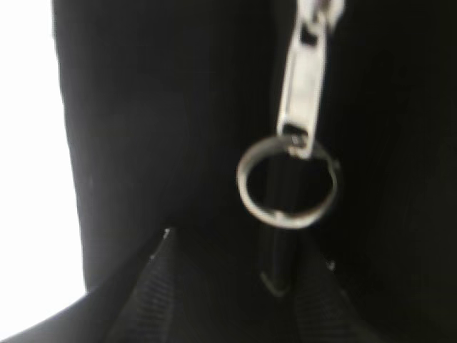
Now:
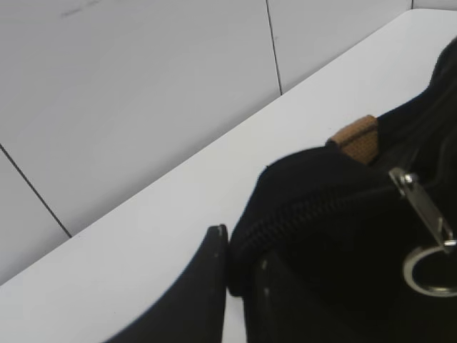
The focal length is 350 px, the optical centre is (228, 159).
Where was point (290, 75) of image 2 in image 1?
out of view
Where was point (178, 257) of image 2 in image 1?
out of view
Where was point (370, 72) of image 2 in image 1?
out of view
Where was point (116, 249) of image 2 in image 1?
out of view
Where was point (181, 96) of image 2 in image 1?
out of view
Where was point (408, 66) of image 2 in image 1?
out of view
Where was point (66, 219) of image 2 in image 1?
out of view
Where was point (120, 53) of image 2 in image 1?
out of view
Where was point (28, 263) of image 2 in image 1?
out of view
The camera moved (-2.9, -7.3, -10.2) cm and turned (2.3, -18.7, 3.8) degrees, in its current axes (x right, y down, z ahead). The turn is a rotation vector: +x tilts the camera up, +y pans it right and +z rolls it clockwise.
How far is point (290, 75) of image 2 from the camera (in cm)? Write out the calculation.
In image 1: out of view, so can't triangulate
Depth by eye ≈ 52.6 cm
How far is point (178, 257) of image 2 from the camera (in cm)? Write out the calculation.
In image 1: out of view, so can't triangulate
Depth by eye ≈ 31.3 cm
